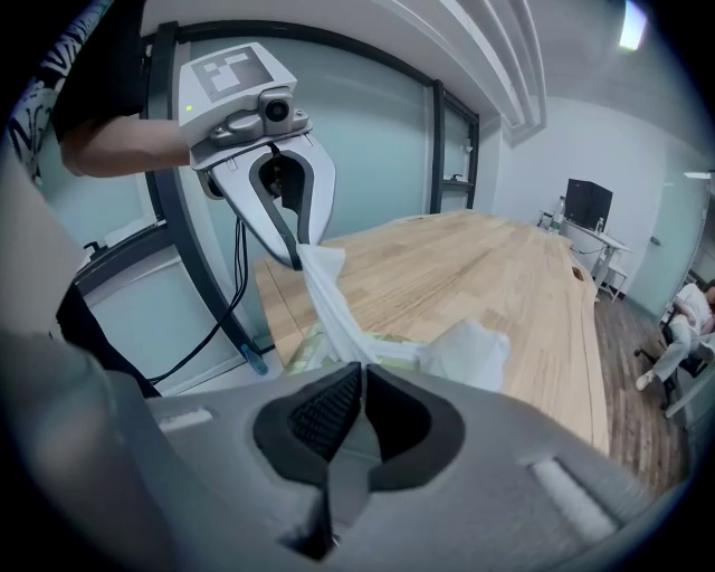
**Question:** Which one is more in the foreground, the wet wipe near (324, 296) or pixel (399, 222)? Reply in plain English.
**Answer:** The wet wipe near (324, 296) is closer to the camera.

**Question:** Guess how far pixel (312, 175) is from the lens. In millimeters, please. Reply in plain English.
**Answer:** Approximately 116 mm.

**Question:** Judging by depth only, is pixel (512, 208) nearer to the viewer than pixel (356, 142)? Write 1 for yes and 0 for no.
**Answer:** 0

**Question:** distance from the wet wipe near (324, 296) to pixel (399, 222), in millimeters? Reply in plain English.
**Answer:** Approximately 696 mm.

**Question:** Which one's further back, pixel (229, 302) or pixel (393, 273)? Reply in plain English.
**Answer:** Pixel (229, 302).

